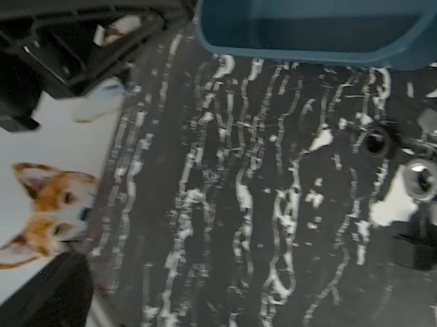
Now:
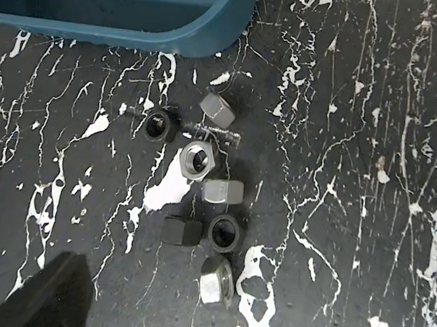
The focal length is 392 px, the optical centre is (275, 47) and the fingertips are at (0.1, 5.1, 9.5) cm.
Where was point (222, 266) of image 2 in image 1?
out of view
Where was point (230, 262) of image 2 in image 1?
out of view
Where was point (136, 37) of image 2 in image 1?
[348, 58]
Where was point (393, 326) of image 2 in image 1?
out of view
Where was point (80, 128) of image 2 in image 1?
[308, 141]
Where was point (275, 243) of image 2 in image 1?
out of view
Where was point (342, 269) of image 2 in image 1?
out of view
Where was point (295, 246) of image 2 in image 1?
out of view
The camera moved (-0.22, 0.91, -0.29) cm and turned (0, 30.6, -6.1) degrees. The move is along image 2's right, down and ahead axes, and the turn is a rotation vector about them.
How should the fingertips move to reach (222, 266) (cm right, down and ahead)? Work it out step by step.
Match in image 1: out of view, so can't triangulate
Estimated depth: about 22.7 cm
Right of the camera: about -3.1 cm
Down from the camera: about 11.8 cm
Offset = (right, down, depth) - fingertips = (-3.1, 11.8, 22.7) - (0.1, 5.1, 9.5) = (-3.2, 6.7, 13.2) cm
Between the fingers? no
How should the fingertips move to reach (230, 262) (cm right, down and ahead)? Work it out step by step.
Match in image 1: out of view, so can't triangulate
Estimated depth: about 24.1 cm
Right of the camera: about -2.8 cm
Down from the camera: about 12.3 cm
Offset = (right, down, depth) - fingertips = (-2.8, 12.3, 24.1) - (0.1, 5.1, 9.5) = (-2.9, 7.2, 14.6) cm
Between the fingers? no
